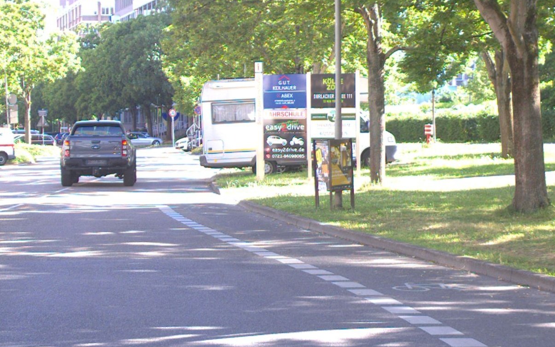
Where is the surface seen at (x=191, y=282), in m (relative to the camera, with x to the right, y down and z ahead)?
(-0.85, 1.08, 15.77)

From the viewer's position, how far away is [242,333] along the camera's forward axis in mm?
11966

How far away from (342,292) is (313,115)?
26714mm

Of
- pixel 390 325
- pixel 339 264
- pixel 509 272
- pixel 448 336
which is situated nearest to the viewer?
pixel 448 336

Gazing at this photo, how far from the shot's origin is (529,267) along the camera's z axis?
17.0 m

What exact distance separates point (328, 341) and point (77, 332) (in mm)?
1894

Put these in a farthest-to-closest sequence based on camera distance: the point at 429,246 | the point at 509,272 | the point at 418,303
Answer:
the point at 429,246, the point at 509,272, the point at 418,303

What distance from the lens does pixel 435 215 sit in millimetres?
25783

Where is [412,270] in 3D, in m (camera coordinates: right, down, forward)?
(1.47, 1.06, 17.32)

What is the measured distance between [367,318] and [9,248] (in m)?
8.61

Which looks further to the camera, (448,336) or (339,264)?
(339,264)

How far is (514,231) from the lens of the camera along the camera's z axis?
71.3 feet

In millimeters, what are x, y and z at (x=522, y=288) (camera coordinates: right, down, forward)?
(2389, 1117, 15464)

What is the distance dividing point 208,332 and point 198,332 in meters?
0.08

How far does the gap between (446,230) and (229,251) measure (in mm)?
3644

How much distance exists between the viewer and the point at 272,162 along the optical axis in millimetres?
41896

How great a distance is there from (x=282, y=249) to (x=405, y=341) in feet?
30.5

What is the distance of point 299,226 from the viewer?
25.5 metres

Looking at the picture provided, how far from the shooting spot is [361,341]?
11.4 metres

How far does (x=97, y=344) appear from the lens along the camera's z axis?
36.8 ft

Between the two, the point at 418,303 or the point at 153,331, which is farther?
the point at 418,303

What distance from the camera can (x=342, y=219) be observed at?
82.8 feet
